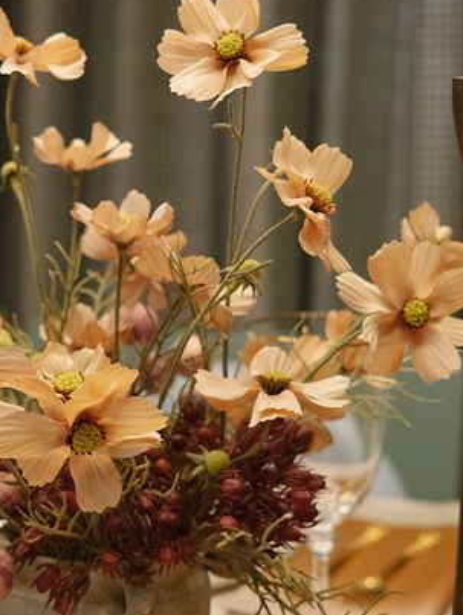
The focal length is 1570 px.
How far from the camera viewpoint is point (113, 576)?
76cm

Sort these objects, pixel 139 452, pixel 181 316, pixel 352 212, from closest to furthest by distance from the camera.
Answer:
1. pixel 139 452
2. pixel 181 316
3. pixel 352 212

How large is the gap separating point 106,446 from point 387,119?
1.90m

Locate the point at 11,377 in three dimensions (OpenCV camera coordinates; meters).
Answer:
(-0.10, 0.03, 0.71)

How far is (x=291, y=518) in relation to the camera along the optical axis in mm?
772

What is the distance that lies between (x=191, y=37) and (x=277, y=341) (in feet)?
0.61

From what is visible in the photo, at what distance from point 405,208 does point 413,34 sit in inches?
10.8

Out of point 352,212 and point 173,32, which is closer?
point 173,32

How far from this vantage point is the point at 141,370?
0.83 m

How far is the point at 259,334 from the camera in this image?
854 mm

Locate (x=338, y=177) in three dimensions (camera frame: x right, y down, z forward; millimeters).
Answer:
(51, -62, 757)

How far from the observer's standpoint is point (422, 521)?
1.38 meters

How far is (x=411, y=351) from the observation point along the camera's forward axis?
75 cm

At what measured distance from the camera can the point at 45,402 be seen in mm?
683

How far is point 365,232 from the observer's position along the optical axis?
2.55m

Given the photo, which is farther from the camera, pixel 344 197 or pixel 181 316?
pixel 344 197

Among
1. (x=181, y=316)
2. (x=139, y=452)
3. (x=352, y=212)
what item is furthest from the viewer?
(x=352, y=212)

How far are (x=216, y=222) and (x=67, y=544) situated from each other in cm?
193

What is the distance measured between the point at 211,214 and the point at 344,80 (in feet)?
1.16

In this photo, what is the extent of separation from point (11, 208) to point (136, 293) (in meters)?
2.00

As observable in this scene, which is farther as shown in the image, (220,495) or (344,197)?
(344,197)

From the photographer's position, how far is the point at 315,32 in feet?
8.30

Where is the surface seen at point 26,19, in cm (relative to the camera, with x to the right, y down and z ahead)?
(-35, -50, 268)
